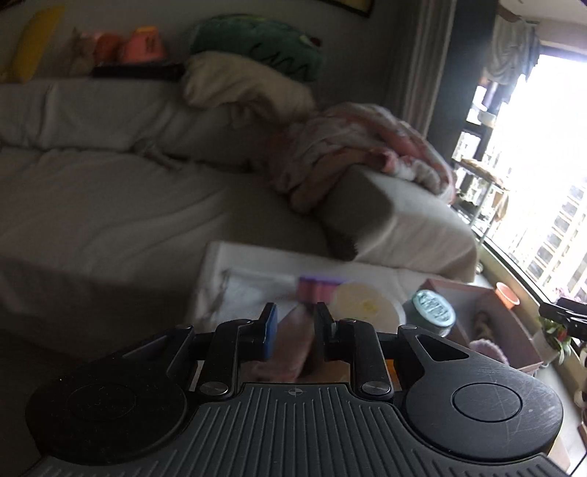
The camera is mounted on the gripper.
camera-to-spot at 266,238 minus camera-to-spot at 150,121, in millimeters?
Roughly -178 mm
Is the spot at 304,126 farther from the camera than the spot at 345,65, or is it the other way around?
The spot at 345,65
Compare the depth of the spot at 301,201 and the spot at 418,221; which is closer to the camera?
The spot at 418,221
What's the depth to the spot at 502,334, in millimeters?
Roughly 380 mm
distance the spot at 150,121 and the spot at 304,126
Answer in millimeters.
Roughly 524 mm
